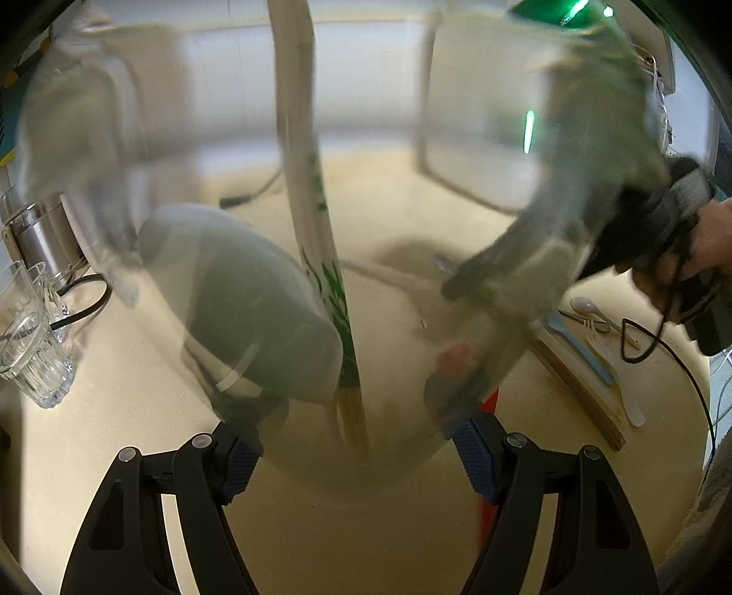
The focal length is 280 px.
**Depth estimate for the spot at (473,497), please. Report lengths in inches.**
Approximately 4.3 inches

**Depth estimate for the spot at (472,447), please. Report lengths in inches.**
Approximately 3.2 inches

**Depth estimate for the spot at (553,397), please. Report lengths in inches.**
Approximately 5.9 inches

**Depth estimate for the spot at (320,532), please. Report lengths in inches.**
Approximately 3.9 inches

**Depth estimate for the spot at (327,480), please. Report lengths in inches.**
Approximately 4.7 inches

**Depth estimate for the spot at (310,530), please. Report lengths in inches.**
Approximately 3.9 inches

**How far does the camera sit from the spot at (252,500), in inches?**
Approximately 4.3 inches

